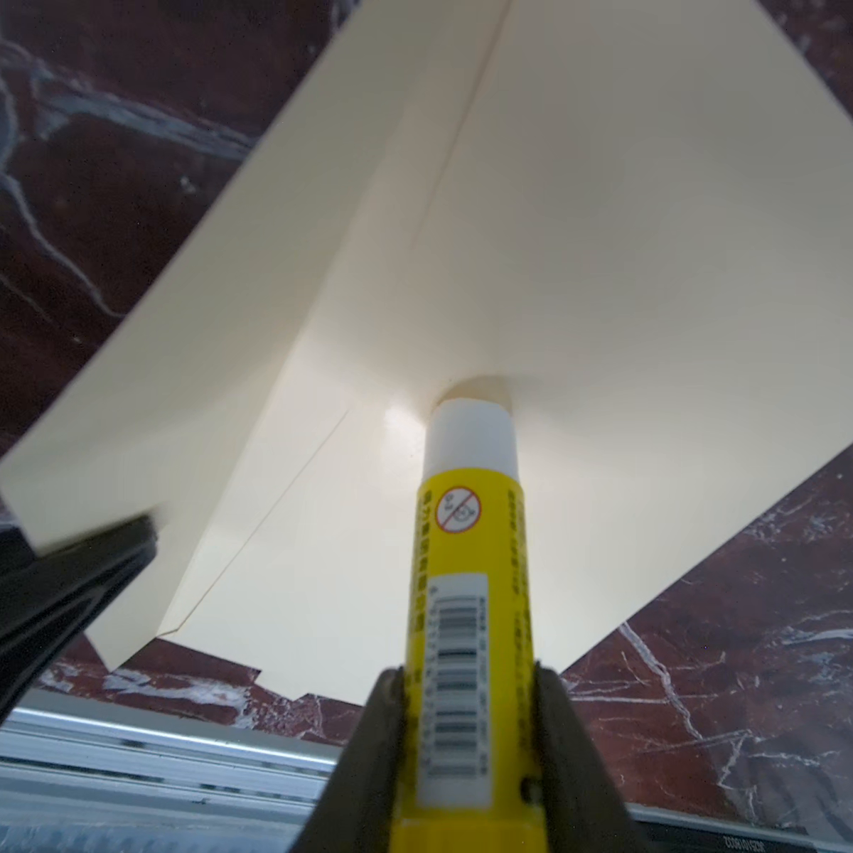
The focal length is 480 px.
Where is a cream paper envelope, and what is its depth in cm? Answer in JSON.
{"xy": [668, 223], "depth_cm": 10.6}
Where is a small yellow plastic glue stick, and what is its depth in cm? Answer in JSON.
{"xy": [469, 780], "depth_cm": 7.0}
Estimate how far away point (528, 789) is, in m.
0.066
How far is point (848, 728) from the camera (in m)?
0.266
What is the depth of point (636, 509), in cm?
15.4
